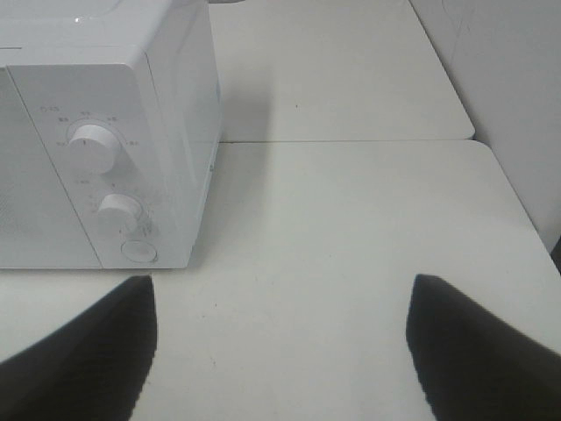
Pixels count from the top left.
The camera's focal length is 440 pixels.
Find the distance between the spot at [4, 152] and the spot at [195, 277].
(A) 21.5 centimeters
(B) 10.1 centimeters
(A) 21.5 centimeters
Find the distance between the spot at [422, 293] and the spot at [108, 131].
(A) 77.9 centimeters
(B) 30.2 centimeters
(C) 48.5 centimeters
(B) 30.2 centimeters
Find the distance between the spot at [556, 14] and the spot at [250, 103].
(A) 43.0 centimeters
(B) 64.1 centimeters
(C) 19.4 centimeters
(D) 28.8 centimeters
(A) 43.0 centimeters
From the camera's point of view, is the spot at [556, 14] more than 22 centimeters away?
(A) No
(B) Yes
(B) Yes
